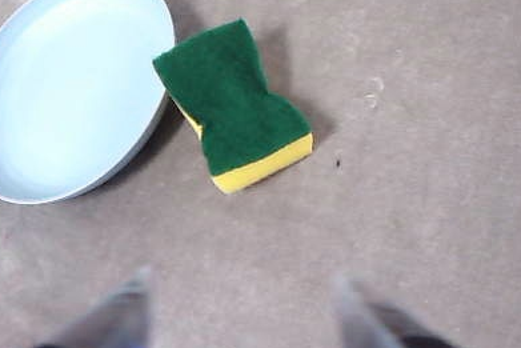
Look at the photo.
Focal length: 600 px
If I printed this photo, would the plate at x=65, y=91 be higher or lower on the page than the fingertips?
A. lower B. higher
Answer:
B
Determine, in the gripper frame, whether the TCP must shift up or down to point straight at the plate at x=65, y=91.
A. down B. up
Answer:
A
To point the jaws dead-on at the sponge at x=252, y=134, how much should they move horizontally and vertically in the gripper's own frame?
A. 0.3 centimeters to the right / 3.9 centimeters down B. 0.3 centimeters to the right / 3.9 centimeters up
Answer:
A
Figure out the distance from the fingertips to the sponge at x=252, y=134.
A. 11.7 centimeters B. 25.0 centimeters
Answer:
B
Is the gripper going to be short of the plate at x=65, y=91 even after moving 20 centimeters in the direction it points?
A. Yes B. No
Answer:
A
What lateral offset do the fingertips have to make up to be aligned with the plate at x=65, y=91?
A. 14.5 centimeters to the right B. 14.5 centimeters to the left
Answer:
B
